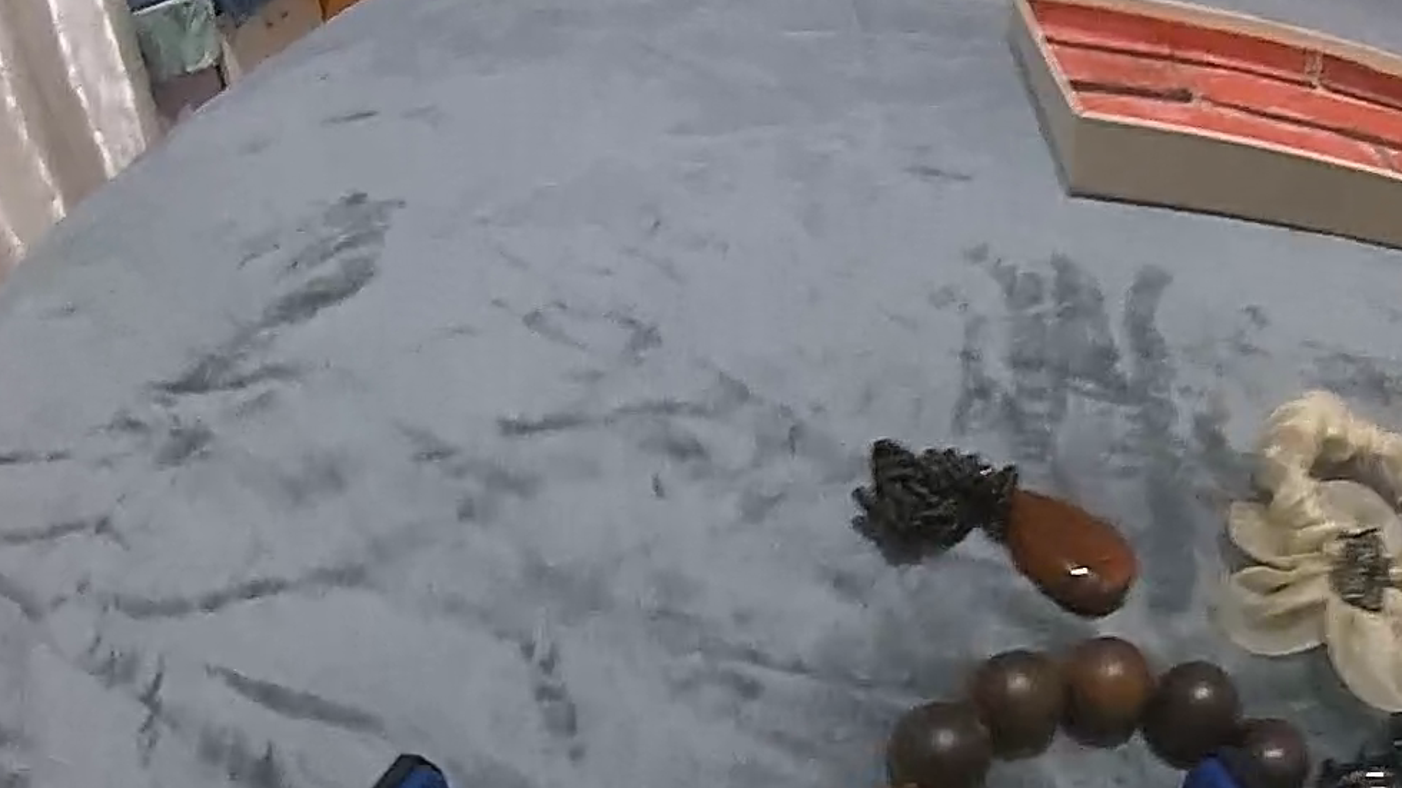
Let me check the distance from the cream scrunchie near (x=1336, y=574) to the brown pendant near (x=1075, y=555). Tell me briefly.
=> About 6.3 cm apart.
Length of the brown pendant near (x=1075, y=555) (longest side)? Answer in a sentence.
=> I make the brown pendant near (x=1075, y=555) about 3.3 cm.
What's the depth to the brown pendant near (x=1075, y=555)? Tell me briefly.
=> 19.2 cm from the camera.
